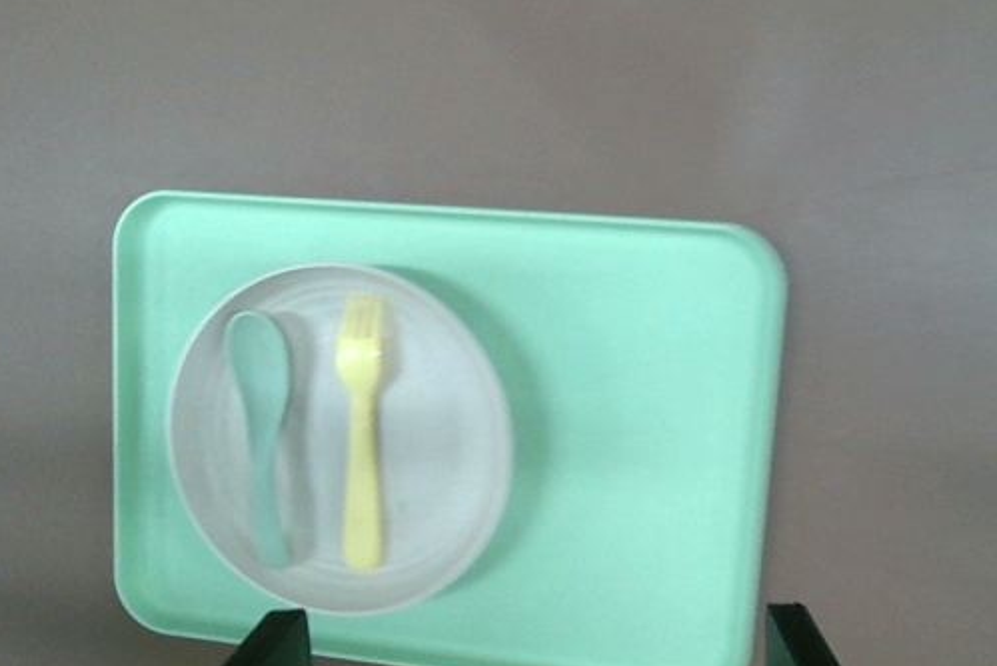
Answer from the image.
Prompt: the move, not forward, that aims the claw at the tray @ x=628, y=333?
Response: Needs 0.034 meters to the right and 0.032 meters up to point at the tray.

Prompt: You're looking through the wrist camera. How would you move to aim straight at the fork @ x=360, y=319?
Response: Jog 0.115 meters to the left and 0.038 meters up.

Prompt: I need to point straight at the grey-green spoon. How much left/right, how much up/down?
Response: Go 0.179 meters to the left and 0.024 meters up.

Prompt: lateral delta fingertips to the plate @ x=440, y=409
Response: That's 0.071 meters to the left.

Prompt: remaining end effector advance to the tray?
Response: Roughly 0.261 meters ahead of the tips.

